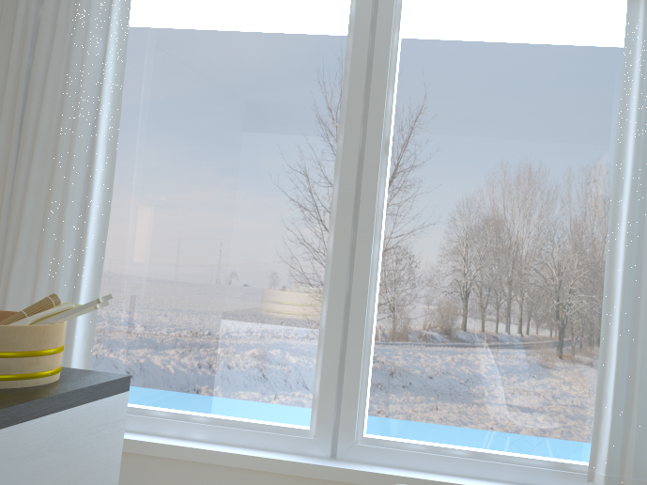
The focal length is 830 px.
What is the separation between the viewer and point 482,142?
10.3 feet

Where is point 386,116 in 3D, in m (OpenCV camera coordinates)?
(0.25, -0.49, 3.21)

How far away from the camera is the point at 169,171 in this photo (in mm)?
3437

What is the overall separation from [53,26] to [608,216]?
7.62 feet

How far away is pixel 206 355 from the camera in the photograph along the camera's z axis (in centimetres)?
337

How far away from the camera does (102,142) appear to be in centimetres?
335

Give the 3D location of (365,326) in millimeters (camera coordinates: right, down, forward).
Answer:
(163, 319, 3199)

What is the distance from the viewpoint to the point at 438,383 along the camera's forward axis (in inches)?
124

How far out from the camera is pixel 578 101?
10.0 ft

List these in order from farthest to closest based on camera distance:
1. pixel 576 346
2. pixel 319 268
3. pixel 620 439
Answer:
pixel 319 268 → pixel 576 346 → pixel 620 439

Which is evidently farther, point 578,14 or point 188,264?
point 188,264

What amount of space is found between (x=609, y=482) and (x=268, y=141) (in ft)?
5.84

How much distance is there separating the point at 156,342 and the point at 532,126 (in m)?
1.71

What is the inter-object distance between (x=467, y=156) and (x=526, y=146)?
0.23m

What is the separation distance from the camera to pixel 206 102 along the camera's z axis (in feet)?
11.2

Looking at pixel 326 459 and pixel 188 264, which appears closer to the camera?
pixel 326 459

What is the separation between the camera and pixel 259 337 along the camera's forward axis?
131 inches

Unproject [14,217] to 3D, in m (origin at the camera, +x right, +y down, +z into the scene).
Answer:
(-1.21, -0.10, 3.37)

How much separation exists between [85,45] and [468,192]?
1628 mm

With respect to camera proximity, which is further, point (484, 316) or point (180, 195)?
point (180, 195)

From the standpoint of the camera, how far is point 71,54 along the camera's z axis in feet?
11.0

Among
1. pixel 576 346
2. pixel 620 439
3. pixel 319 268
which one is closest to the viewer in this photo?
pixel 620 439

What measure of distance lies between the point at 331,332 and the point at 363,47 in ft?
3.66
